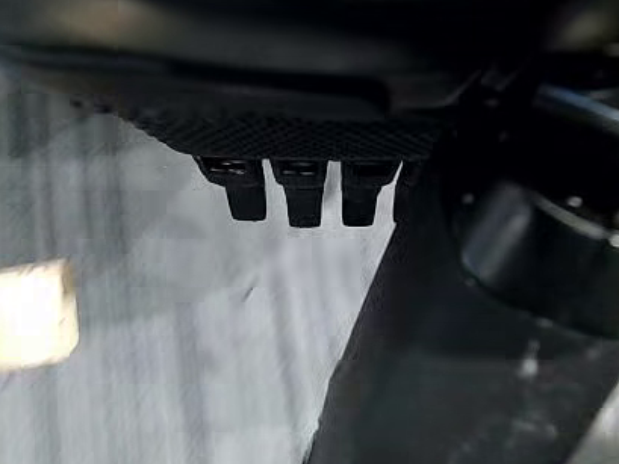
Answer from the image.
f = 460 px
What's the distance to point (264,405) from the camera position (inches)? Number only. 23.0
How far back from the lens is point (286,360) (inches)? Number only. 23.7
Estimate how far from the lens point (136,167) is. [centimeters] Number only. 70.1
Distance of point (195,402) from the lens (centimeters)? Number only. 58.7
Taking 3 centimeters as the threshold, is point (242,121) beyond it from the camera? Yes
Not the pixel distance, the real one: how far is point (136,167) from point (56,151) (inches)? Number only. 4.8
